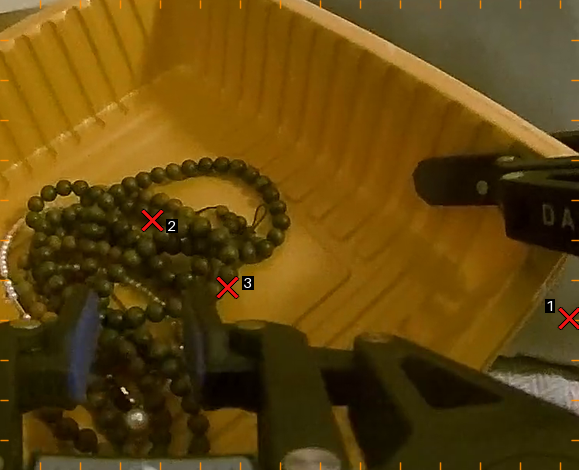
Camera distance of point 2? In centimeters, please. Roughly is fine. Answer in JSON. {"estimate_cm": 26}
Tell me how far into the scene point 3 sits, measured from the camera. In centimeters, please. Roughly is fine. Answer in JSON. {"estimate_cm": 24}
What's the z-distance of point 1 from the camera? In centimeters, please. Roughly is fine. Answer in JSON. {"estimate_cm": 35}
